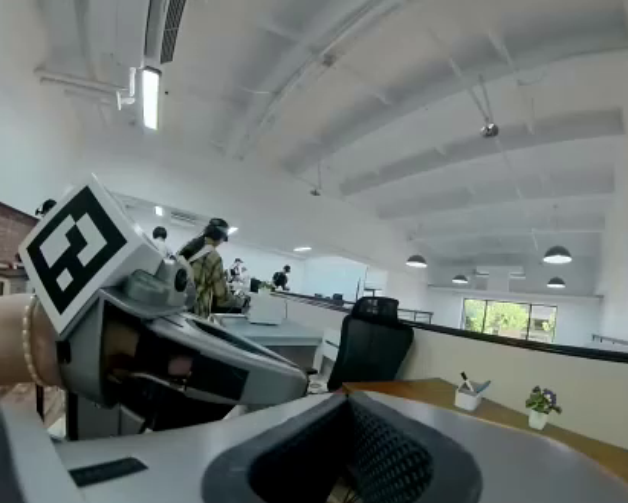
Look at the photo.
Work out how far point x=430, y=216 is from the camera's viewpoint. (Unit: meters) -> 5.243 meters
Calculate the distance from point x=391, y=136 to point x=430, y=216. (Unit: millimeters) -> 2564 millimeters
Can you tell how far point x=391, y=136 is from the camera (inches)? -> 138.1 inches
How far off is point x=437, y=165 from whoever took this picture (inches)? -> 144.2 inches
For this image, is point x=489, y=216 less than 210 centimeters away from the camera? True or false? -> False
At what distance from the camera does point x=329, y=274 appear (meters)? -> 6.293 meters
